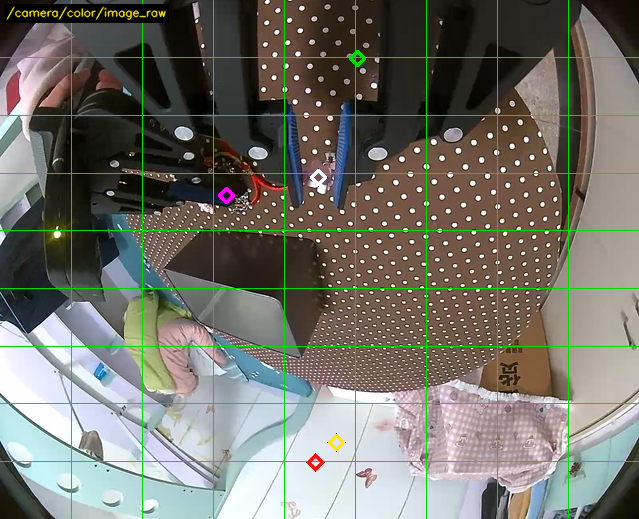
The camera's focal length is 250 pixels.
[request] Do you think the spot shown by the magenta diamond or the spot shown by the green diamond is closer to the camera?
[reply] The closer one is the spot shown by the green diamond.
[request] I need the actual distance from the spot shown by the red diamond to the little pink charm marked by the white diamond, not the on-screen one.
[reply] 64.2 in
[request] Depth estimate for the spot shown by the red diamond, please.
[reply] Close to 44.6 in.
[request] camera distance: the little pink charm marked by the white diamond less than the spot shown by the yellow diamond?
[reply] Yes
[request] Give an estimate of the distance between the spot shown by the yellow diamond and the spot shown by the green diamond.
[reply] 65.9 in
